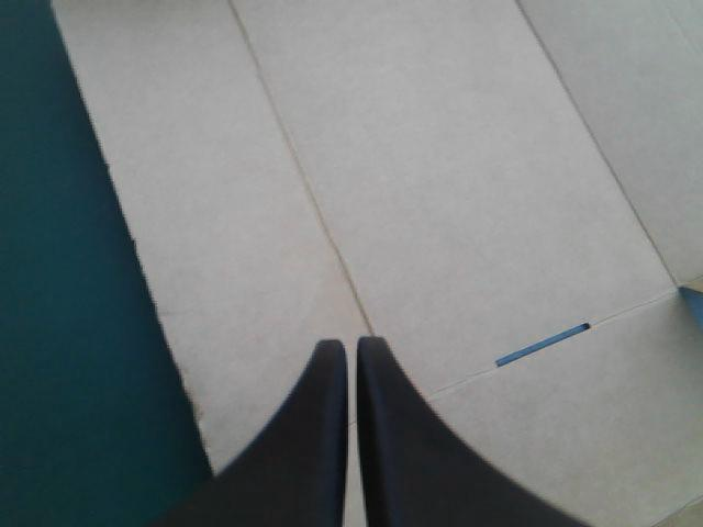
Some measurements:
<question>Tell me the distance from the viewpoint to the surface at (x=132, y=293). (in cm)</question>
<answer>That's 28.4 centimeters.</answer>
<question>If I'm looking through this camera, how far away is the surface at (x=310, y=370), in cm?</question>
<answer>Roughly 10.0 centimeters from the viewpoint.</answer>
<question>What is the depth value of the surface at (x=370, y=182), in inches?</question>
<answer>That's 12.3 inches.</answer>
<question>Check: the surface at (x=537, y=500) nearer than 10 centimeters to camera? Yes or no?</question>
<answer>Yes.</answer>
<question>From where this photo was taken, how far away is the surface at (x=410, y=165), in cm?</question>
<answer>Close to 31.7 centimeters.</answer>
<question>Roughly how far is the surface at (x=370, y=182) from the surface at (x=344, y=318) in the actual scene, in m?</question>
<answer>About 0.079 meters.</answer>
